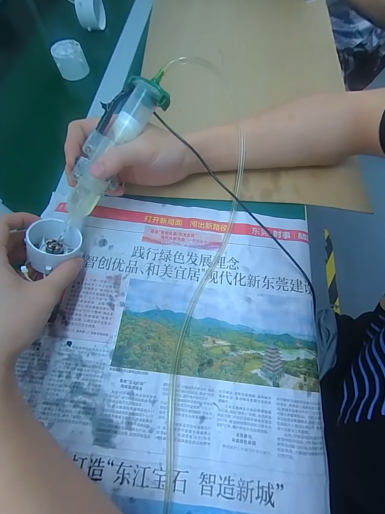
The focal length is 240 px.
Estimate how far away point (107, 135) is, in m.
0.236
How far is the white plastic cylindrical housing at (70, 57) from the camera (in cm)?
42.4
